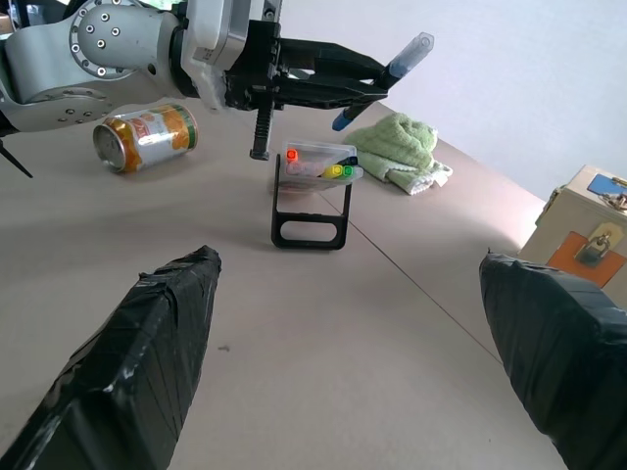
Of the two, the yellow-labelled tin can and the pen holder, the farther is the yellow-labelled tin can.
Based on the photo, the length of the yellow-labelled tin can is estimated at 11 cm.
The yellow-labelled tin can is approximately 6 cm in width.
